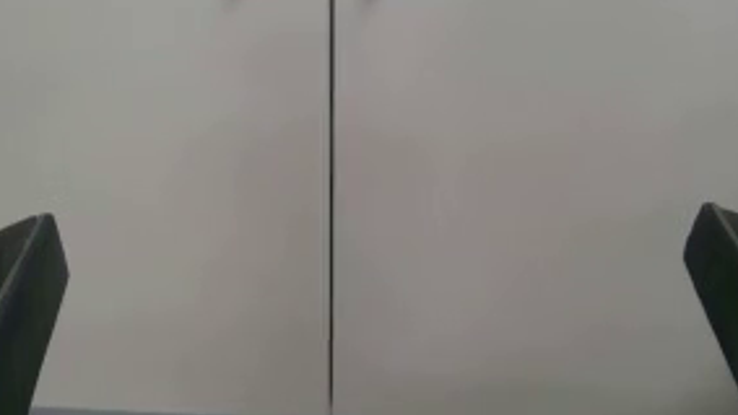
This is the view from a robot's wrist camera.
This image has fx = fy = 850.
Operator: what is distance of the double cabinet doors at column 331, row 60 to the camera
Robot: 0.55 m.
Operator: What's the range from the camera to pixel column 661, row 86?
Robot: 0.56 m.
Operator: please estimate depth for pixel column 336, row 1
Robot: 0.52 m.
Operator: Tell which is farther away: pixel column 263, row 24 or pixel column 372, row 198.
Robot: Pixel column 372, row 198.
Operator: What's the depth to pixel column 437, row 11?
Robot: 0.53 m.
Operator: what depth is pixel column 596, row 73 at
Robot: 0.55 m.
